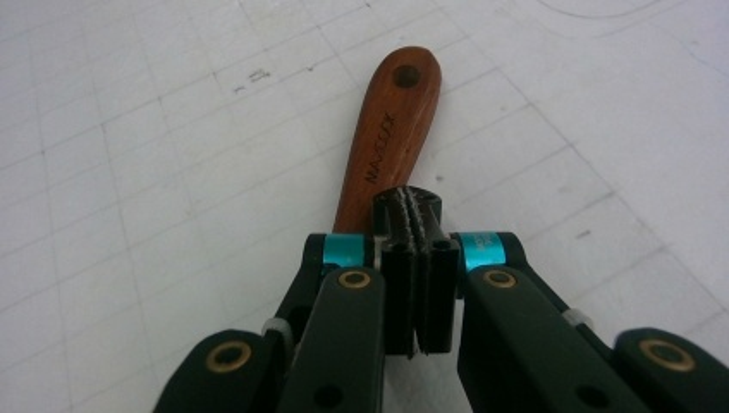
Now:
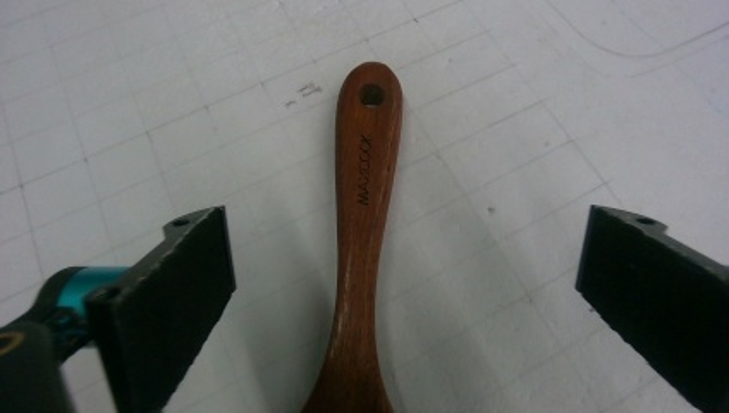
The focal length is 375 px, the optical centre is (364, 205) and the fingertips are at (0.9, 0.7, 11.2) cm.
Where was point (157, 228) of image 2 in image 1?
[96, 211]
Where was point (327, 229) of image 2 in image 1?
[264, 206]
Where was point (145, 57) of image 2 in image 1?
[111, 59]
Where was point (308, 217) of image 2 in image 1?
[244, 194]
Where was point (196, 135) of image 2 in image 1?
[147, 123]
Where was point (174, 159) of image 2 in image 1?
[123, 146]
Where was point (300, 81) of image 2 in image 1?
[250, 69]
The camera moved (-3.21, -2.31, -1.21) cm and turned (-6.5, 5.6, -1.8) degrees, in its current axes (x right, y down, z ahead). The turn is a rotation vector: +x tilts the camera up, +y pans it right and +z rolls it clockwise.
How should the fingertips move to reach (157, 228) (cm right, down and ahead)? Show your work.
In image 1: (96, 211)
Lens distortion: small
Without the rotation = (96, 211) rotated by (6.5, -5.6, 1.8) degrees = (35, 157)
Shift in x = 35 - 157 = -122 px
Pixels from centre = 35 - 364 = -329 px
Depth = (focal length * move right - pixels from centre * move ahead) / shift = (375 * (-3.21) - (-329) * (-1.21)) / (-122) = (-1203.75 - 398.09) / (-122) = -1601.84 / (-122) = 13.1 cm
Right of the camera = (x - centre x) * depth / focal length = (157 - 364) * 13.1 / 375 = -7.2 cm
Down from the camera = (y - centre y) * depth / focal length = (228 - 205) * 13.1 / 375 = 0.8 cm
Offset = (right, down, depth) - fingertips = (-7.2, 0.8, 13.1) - (0.9, 0.7, 11.2) = (-8.1, 0.1, 1.9) cm
Would the fingertips close on that exact spot? no
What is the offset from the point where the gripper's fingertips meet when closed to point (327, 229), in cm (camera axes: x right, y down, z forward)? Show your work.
In image 1: (264, 206)
Lens distortion: small
Without the rotation = (264, 206) rotated by (6.5, -5.6, 1.8) degrees = (223, 159)
Shift in x = 223 - 327 = -104 px
Pixels from centre = 223 - 364 = -141 px
Depth = (focal length * move right - pixels from centre * move ahead) / shift = (375 * (-3.21) - (-141) * (-1.21)) / (-104) = (-1203.75 - 170.61) / (-104) = -1374.36 / (-104) = 13.2 cm
Right of the camera = (x - centre x) * depth / focal length = (327 - 364) * 13.2 / 375 = -1.3 cm
Down from the camera = (y - centre y) * depth / focal length = (229 - 205) * 13.2 / 375 = 0.8 cm
Offset = (right, down, depth) - fingertips = (-1.3, 0.8, 13.2) - (0.9, 0.7, 11.2) = (-2.2, 0.1, 2.0) cm
Would the fingertips close on that exact spot? no
